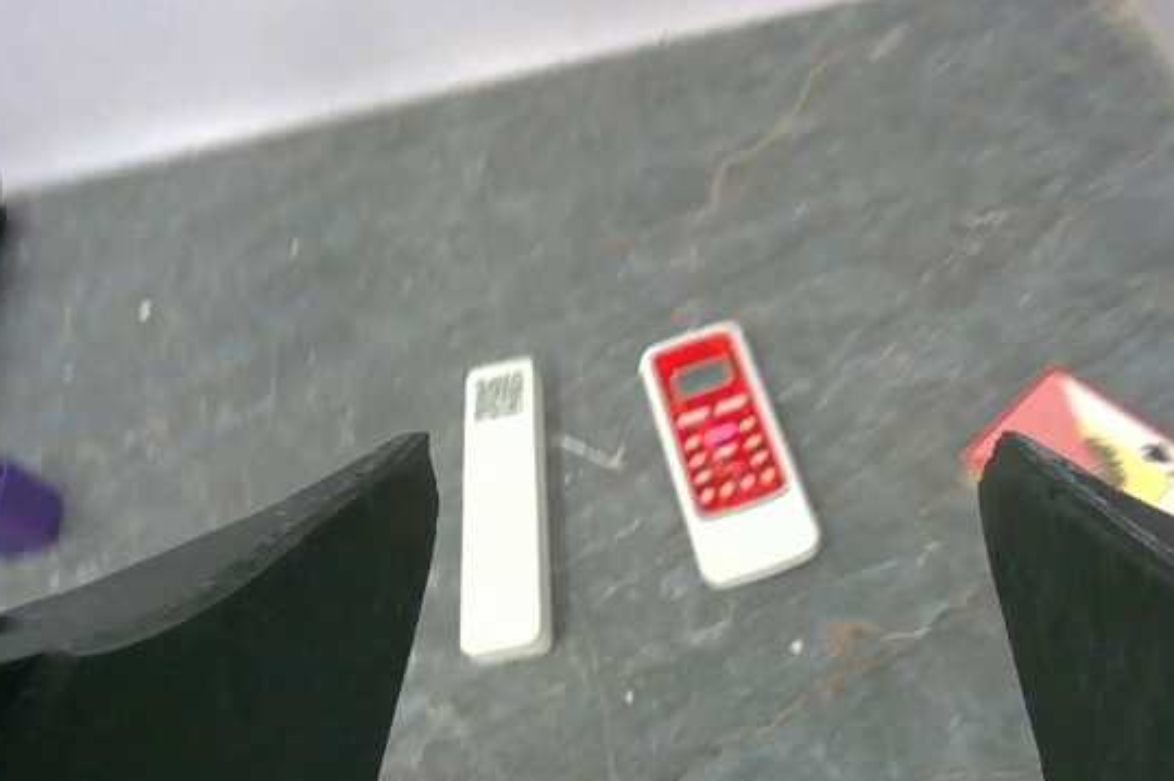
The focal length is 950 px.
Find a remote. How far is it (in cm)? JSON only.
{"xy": [751, 526], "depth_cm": 41.1}
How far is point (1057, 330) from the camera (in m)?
0.464
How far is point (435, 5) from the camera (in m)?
0.643
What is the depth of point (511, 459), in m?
0.446
